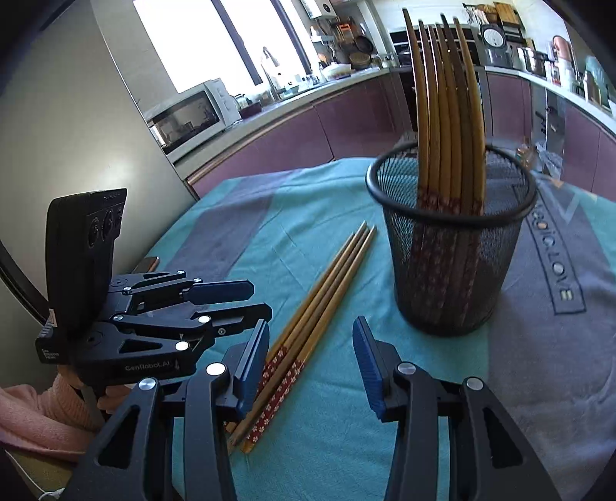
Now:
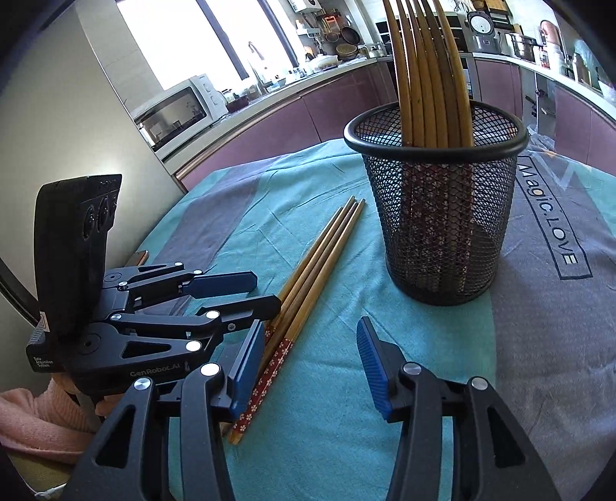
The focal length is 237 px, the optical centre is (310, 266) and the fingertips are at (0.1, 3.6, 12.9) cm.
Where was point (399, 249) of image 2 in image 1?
[407, 283]
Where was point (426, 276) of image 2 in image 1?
[430, 310]
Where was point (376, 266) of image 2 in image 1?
[385, 295]
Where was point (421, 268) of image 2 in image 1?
[426, 302]
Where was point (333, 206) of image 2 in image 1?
[346, 230]
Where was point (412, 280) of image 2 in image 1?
[417, 312]
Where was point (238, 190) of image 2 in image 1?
[251, 204]
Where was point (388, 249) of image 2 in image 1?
[396, 280]
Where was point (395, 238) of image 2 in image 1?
[403, 271]
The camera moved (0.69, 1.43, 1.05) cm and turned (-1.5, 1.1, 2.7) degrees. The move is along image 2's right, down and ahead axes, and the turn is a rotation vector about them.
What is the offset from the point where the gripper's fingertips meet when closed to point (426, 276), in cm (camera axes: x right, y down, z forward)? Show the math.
In image 1: (430, 310)
Lens distortion: too large to triangulate
Estimated depth ≈ 11.7 cm
Right of the camera ≈ 6.3 cm
Down from the camera ≈ 0.5 cm
Offset = (right, down, depth) − fingertips = (6.3, 0.5, 11.7) − (0.1, 3.6, 12.9) = (6.2, -3.1, -1.2) cm
If I closed now, would that point be between the fingertips? no
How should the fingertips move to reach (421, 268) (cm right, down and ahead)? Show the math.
In image 1: (426, 302)
Lens distortion: too large to triangulate
Estimated depth ≈ 11.7 cm
Right of the camera ≈ 6.0 cm
Down from the camera ≈ 0.1 cm
Offset = (right, down, depth) − fingertips = (6.0, 0.1, 11.7) − (0.1, 3.6, 12.9) = (5.9, -3.5, -1.2) cm
If I closed now, would that point be between the fingertips? no
